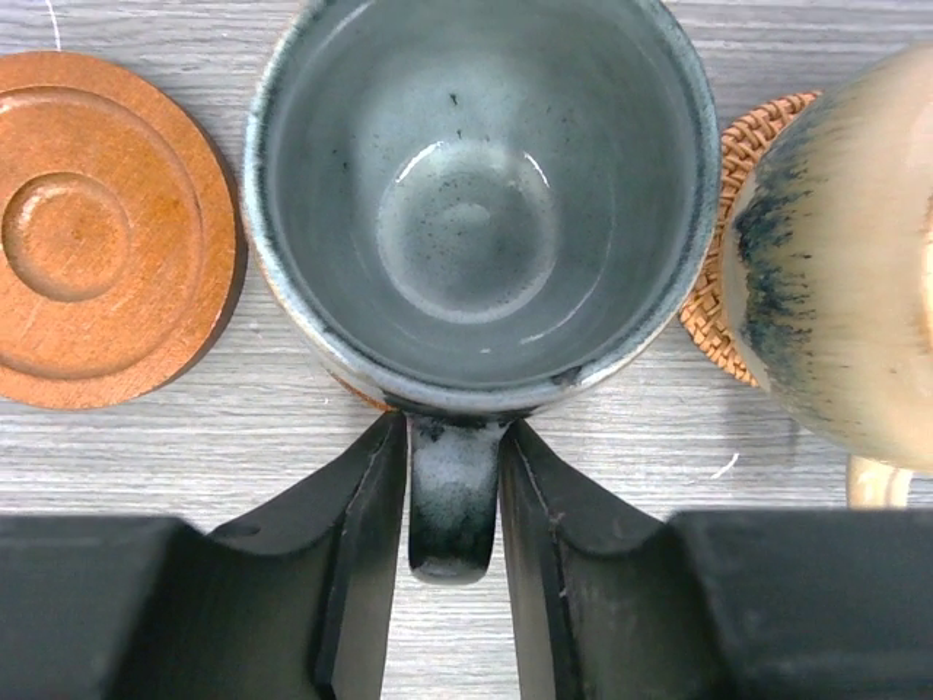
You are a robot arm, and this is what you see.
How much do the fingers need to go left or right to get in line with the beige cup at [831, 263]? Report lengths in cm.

Should be 7.6 centimetres right.

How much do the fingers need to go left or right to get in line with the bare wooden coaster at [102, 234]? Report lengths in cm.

Should be 11.2 centimetres left.

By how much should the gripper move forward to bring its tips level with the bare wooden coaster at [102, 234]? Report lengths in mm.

Close to 65 millimetres.

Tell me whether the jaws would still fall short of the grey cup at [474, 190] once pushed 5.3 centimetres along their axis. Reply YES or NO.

NO.

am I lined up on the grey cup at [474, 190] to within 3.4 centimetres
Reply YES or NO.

NO.

